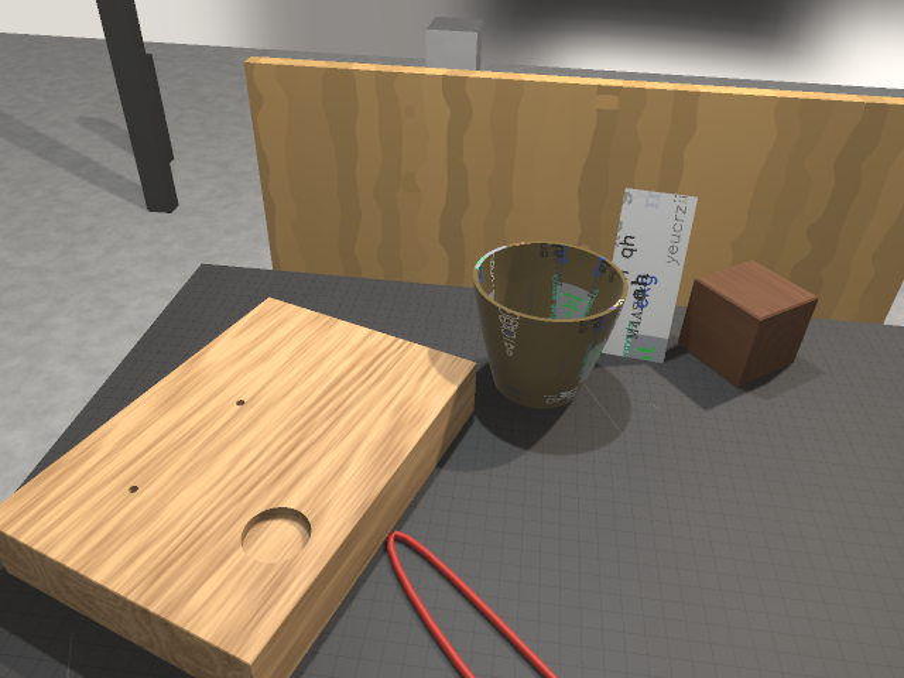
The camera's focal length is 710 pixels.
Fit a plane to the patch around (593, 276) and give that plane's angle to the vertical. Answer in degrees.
~10 deg

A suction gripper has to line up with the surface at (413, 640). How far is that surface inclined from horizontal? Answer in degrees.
~0 deg

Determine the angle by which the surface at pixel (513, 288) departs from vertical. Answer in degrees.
~12 deg

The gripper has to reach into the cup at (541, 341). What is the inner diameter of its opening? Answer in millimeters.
~87 millimetres

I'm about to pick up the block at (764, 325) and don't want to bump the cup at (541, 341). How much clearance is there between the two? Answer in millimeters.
~70 millimetres

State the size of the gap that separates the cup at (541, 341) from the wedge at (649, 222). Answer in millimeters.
~25 millimetres

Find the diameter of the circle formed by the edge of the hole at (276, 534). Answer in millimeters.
~31 millimetres

